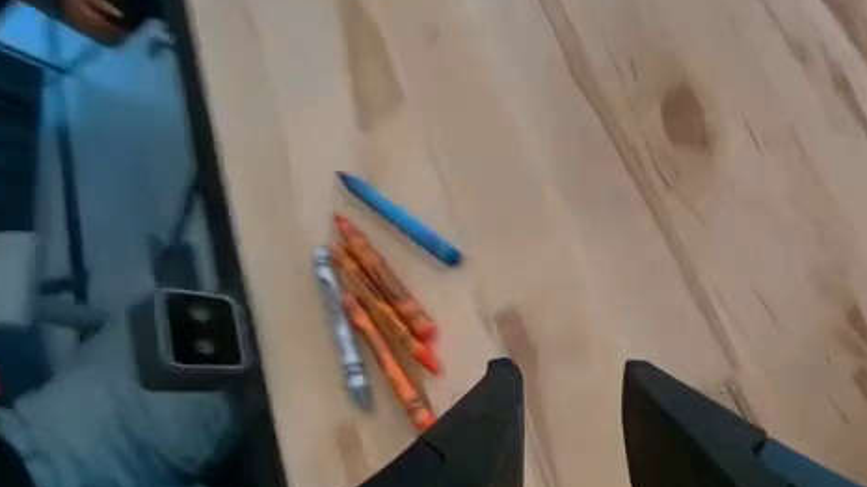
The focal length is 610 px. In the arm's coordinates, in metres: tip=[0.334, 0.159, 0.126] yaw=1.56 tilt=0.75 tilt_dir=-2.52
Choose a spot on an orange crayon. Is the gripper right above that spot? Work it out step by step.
Orange crayon: pixel (373, 263)
Going straight down, the gripper lands at: (724, 403)
Error right in the image ≈ -0.162 m
Error up in the image ≈ 0.070 m
Image right, in the arm's axes = (cos(yaw), sin(yaw)) = (cos(1.56), sin(1.56)) = (0.011, 1.000)
Image up, in the arm's axes = (-sin(yaw), cos(yaw)) = (-1.000, 0.011)
Move = error right · image right + error up · image up = -0.162 · (0.011, 1.000) + 0.070 · (-1.000, 0.011) = (-0.072, -0.161) m
New position = tip + move = (0.334, 0.159) + (-0.072, -0.161) = (0.262, -0.002) m
Distance to move = √((-0.072)² + (-0.161)²) = 0.176 m
Lined up (within 0.02 m)? 0.176 ≥ 0.02, so no
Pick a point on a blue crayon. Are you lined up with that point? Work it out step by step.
Blue crayon: pixel (393, 214)
Going straight down, the gripper lands at: (724, 403)
Error right in the image ≈ -0.149 m
Error up in the image ≈ 0.093 m
Image right, in the arm's axes = (cos(yaw), sin(yaw)) = (cos(1.56), sin(1.56)) = (0.011, 1.000)
Image up, in the arm's axes = (-sin(yaw), cos(yaw)) = (-1.000, 0.011)
Move = error right · image right + error up · image up = -0.149 · (0.011, 1.000) + 0.093 · (-1.000, 0.011) = (-0.095, -0.148) m
New position = tip + move = (0.334, 0.159) + (-0.095, -0.148) = (0.239, 0.011) m
Distance to move = √((-0.095)² + (-0.148)²) = 0.176 m
Lined up (within 0.02 m)? 0.176 ≥ 0.02, so no
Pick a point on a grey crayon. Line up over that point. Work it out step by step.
Grey crayon: pixel (322, 266)
Going straight down, the gripper lands at: (724, 403)
Error right in the image ≈ -0.192 m
Error up in the image ≈ 0.071 m
Image right, in the arm's axes = (cos(yaw), sin(yaw)) = (cos(1.56), sin(1.56)) = (0.011, 1.000)
Image up, in the arm's axes = (-sin(yaw), cos(yaw)) = (-1.000, 0.011)
Move = error right · image right + error up · image up = -0.192 · (0.011, 1.000) + 0.071 · (-1.000, 0.011) = (-0.073, -0.191) m
New position = tip + move = (0.334, 0.159) + (-0.073, -0.191) = (0.261, -0.032) m
Distance to move = √((-0.073)² + (-0.191)²) = 0.204 m
Lined up before moving (within 0.02 m)? 0.204 ≥ 0.02, so no
